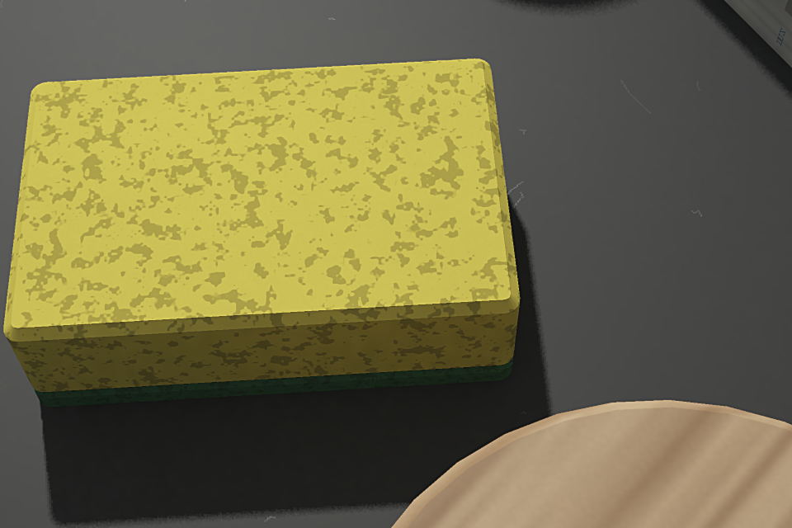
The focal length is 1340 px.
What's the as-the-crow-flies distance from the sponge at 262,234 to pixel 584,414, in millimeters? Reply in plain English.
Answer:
Somewhere around 126 millimetres.
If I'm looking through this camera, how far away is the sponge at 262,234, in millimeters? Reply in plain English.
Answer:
277 millimetres from the camera.
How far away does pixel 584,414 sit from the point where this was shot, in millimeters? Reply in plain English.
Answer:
Somewhere near 164 millimetres.
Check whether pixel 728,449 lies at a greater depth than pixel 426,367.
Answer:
No.
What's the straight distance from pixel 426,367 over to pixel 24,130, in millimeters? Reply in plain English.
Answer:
123 millimetres
